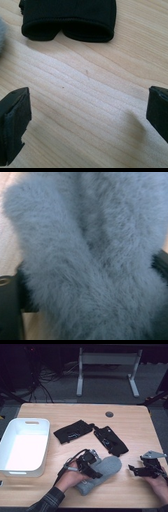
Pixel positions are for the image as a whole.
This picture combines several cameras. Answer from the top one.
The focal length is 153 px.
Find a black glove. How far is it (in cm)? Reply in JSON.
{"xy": [71, 19], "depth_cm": 12.4}
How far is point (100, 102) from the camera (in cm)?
11.6
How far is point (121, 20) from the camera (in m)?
0.158
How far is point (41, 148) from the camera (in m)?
0.100
